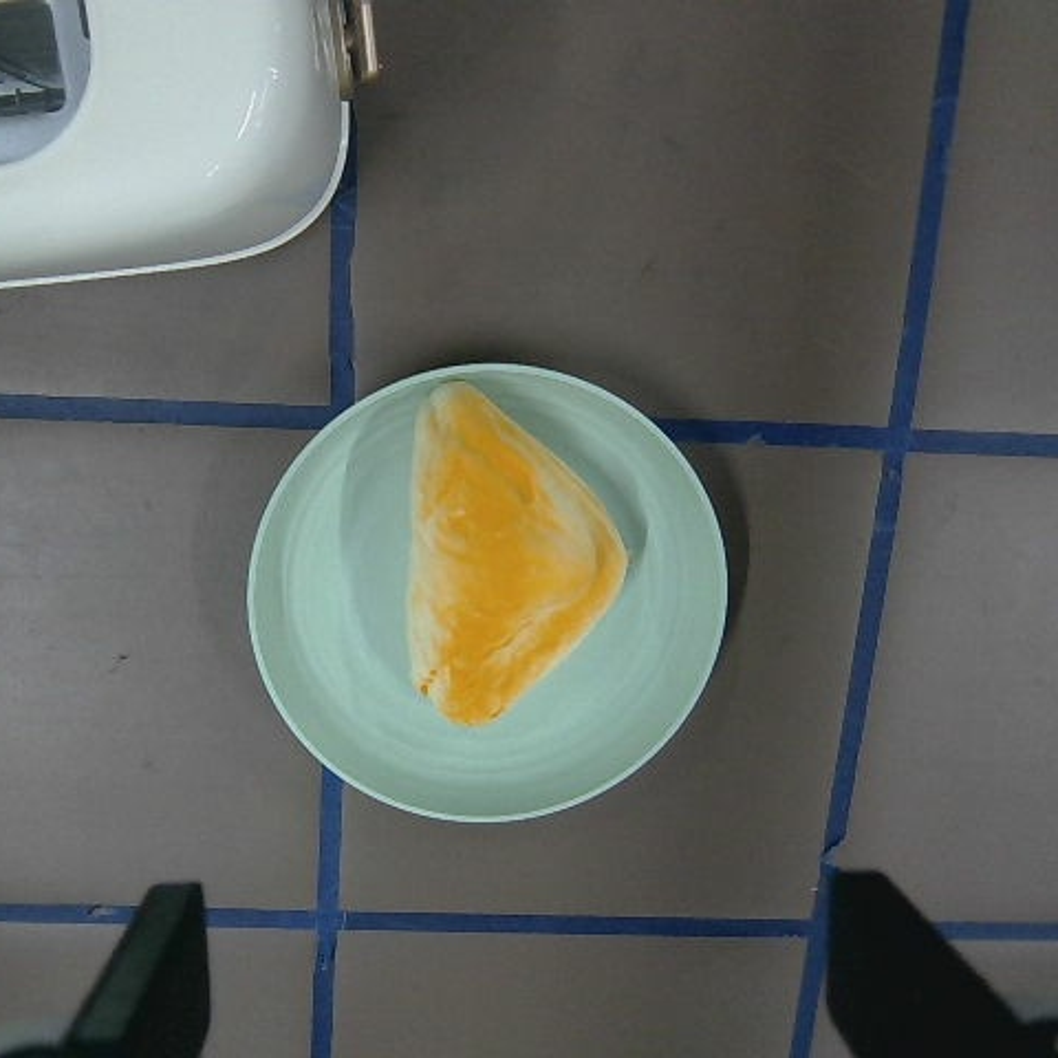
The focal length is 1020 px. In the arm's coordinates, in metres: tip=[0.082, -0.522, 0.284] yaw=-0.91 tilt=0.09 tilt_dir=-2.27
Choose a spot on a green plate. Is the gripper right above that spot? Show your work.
Green plate: at (329, 563)
Going straight down, the gripper lands at: (455, 569)
Error right in the image ~ -0.051 m
Error up in the image ~ -0.004 m
Image right, in the arm's axes = (cos(yaw), sin(yaw)) = (cos(-0.91), sin(-0.91)) = (0.614, -0.790)
Image up, in the arm's axes = (-sin(yaw), cos(yaw)) = (0.790, 0.614)
Move = error right * image right + error up * image up = -0.051 * (0.614, -0.790) + (-0.004) * (0.790, 0.614) = (-0.034, 0.038) m
Goal = tip + move = (0.082, -0.522) + (-0.034, 0.038) = (0.048, -0.484) m
Distance to move = sqrt((-0.034)**2 + 0.038**2) = 0.051 m
Lined up (within 0.02 m)? 0.051 >= 0.02, so no
